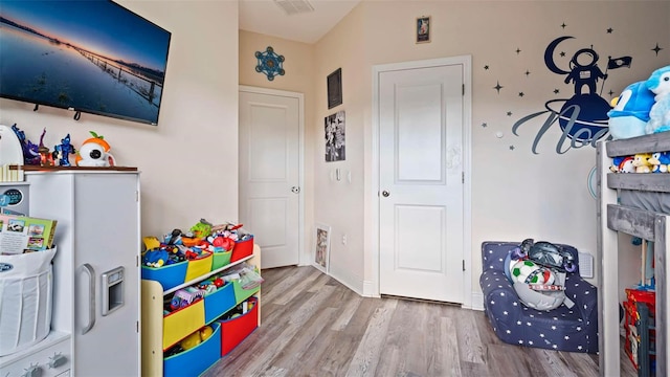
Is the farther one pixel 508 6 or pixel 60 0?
pixel 508 6

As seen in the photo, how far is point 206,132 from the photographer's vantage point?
2.27m

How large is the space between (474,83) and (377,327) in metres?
2.05

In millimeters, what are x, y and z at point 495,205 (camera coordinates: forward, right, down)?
(2539, 1286, 138)

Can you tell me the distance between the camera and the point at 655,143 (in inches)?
43.7

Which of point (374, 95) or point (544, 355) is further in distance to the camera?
point (374, 95)

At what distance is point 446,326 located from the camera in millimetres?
2299

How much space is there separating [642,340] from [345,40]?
123 inches

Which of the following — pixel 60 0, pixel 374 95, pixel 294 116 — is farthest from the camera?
pixel 294 116

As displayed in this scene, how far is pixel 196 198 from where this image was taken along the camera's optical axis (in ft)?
7.22

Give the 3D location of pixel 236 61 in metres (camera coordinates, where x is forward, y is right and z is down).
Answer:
(2.47, -0.77, -0.99)

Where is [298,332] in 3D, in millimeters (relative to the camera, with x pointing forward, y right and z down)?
(2191, -249, 994)

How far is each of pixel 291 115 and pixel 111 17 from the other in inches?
92.9

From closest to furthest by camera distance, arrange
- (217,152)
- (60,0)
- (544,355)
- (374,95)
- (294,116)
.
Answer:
1. (60,0)
2. (544,355)
3. (217,152)
4. (374,95)
5. (294,116)

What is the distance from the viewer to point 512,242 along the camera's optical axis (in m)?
2.49

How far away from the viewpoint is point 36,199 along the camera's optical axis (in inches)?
46.1

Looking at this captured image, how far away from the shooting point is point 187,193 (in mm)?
2137

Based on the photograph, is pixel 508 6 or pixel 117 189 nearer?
pixel 117 189

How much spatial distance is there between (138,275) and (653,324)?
103 inches

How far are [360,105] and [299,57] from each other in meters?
1.33

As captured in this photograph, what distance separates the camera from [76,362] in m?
1.16

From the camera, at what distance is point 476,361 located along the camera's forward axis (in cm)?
185

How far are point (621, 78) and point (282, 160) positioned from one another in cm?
309
